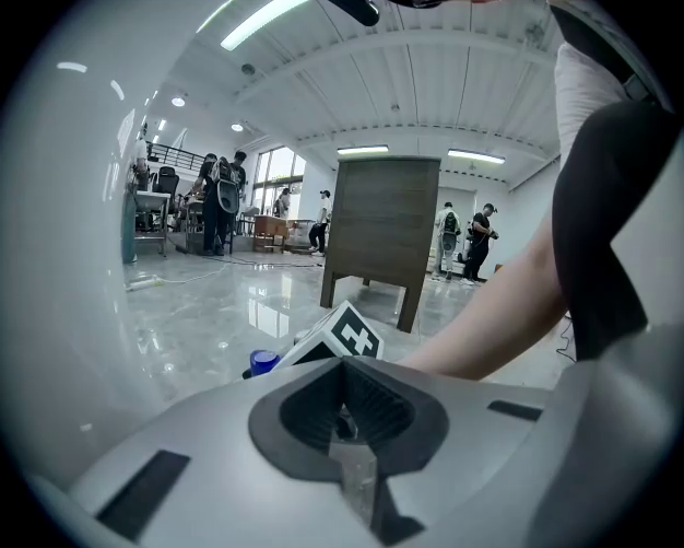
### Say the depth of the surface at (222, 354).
About 37.3 centimeters

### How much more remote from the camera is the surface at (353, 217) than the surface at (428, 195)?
About 16.3 centimeters

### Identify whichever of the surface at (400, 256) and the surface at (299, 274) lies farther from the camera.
The surface at (299, 274)

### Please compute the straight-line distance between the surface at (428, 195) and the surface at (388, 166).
About 21.6 centimeters

